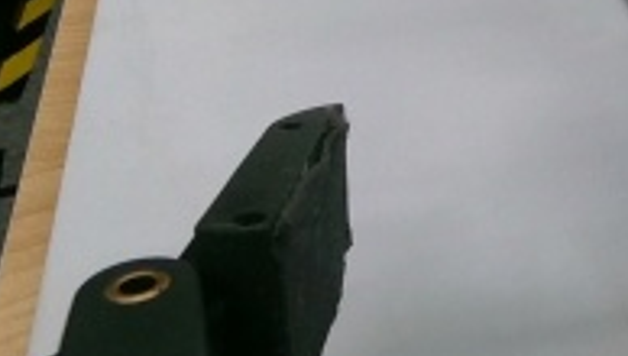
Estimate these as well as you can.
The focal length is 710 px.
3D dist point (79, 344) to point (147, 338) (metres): 0.005
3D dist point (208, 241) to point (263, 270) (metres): 0.006
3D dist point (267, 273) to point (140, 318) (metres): 0.012
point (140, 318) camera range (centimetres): 6.6
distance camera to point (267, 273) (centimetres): 7.2
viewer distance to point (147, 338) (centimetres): 6.4
